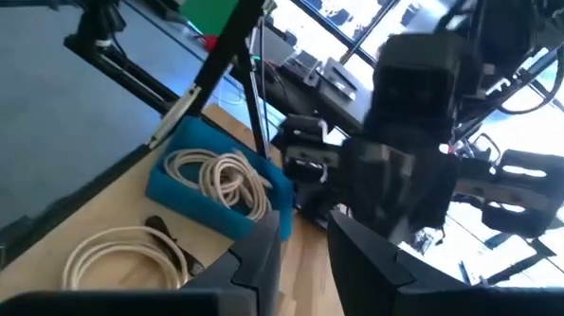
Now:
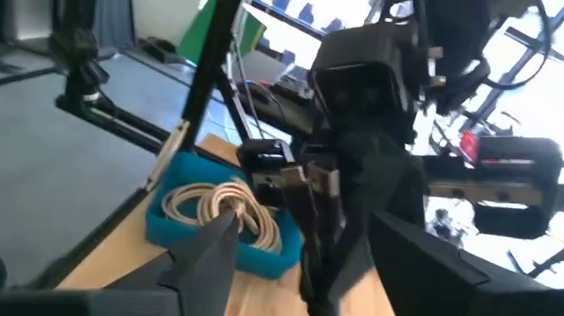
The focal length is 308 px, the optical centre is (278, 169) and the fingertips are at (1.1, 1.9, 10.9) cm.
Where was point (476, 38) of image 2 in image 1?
[513, 61]
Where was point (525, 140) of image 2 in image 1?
[543, 156]
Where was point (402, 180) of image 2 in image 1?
[440, 173]
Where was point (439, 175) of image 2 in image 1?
[467, 174]
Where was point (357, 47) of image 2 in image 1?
[424, 52]
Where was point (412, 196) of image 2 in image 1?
[447, 188]
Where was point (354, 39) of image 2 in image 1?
[421, 44]
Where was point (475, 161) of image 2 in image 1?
[498, 167]
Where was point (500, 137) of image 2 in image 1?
[521, 151]
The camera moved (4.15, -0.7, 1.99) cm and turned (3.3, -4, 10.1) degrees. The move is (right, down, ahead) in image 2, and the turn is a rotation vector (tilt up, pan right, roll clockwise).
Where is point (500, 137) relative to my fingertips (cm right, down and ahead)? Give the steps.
In image 1: (521, 151)
Lens distortion: small
With the camera's turn undone = (521, 151) rotated by (-3.3, 4, -10.1) degrees = (550, 122)
Disparity in x = 550 - 500 = 50 px
Pixels from centre = 550 - 278 = 272 px
Depth = (focal length * move right - pixels from centre * move ahead) / disparity = (308 * 4.15 - 272 * 1.99) / 50 = (1278.2 - 541.28) / 50 = 736.92 / 50 = 14.7 cm
Right of the camera = (x - centre x) * depth / focal length = (500 - 278) * 14.7 / 308 = 10.6 cm
Down from the camera = (y - centre y) * depth / focal length = (137 - 169) * 14.7 / 308 = -1.5 cm
From the fingertips = (right, down, depth) - fingertips = (10.6, -1.5, 14.7) - (1.1, 1.9, 10.9) = (9.5, -3.4, 3.8) cm
Between the fingers? no
